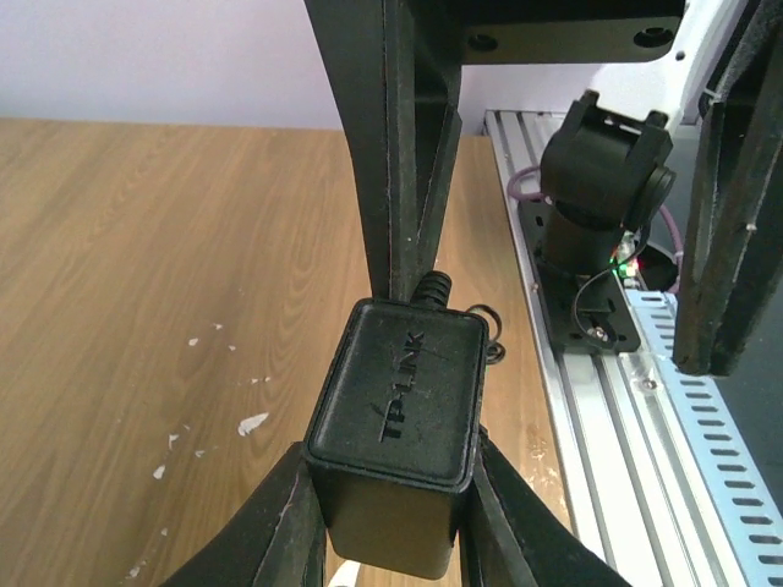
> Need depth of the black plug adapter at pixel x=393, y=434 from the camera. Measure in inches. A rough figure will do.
~3 in
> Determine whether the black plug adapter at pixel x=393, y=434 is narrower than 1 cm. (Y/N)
N
